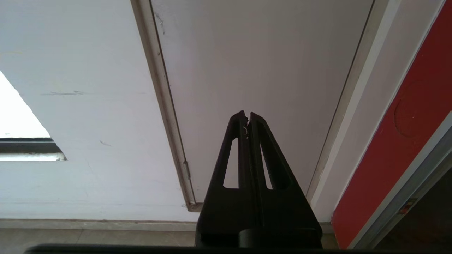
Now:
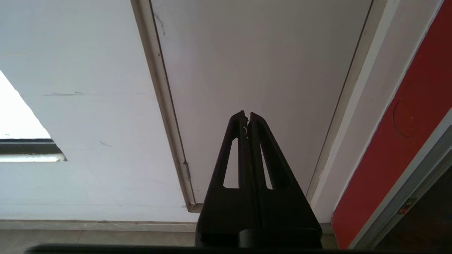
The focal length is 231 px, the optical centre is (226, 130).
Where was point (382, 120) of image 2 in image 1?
[383, 120]
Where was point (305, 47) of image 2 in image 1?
[306, 46]
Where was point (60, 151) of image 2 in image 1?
[59, 151]
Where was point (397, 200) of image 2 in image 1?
[397, 200]
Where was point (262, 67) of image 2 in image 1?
[263, 67]
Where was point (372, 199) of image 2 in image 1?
[372, 199]
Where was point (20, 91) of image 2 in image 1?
[19, 90]
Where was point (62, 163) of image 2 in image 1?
[62, 162]
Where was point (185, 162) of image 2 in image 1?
[185, 161]
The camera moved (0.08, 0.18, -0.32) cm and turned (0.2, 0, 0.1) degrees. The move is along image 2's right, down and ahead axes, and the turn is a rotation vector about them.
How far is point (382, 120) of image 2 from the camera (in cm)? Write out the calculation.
Same point in image 1: (383, 120)
Lens distortion: small
With the camera's turn undone = (383, 120) rotated by (-0.2, 0, -0.1) degrees = (383, 121)
Disparity in x = 383 - 382 = 1 px, too small to triangulate
Depth by eye: about 74.5 cm
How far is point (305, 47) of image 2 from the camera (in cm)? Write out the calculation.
Same point in image 1: (306, 46)
Lens distortion: small
With the camera's turn undone = (306, 46) rotated by (-0.2, 0, -0.1) degrees = (306, 47)
Disparity in x = 306 - 305 = 1 px, too small to triangulate
Depth by eye: about 64.4 cm
